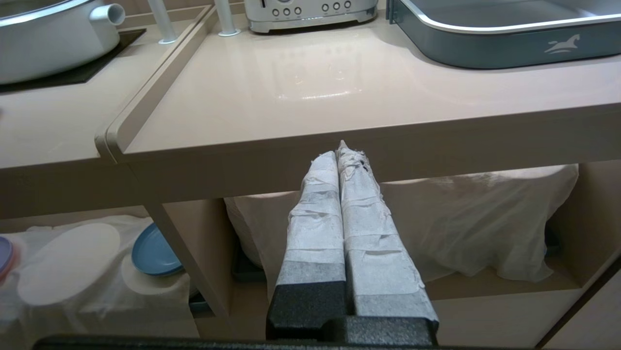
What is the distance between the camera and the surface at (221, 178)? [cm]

It's about 43.8 centimetres away.

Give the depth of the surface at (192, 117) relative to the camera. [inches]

The camera is 18.2 inches from the surface at (192, 117).

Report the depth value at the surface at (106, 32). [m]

It's roughly 0.698 metres from the lens.

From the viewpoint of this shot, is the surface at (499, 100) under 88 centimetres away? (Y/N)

Y

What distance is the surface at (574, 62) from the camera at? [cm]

47.0 centimetres or so.

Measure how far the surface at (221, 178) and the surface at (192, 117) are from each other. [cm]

10.6 centimetres

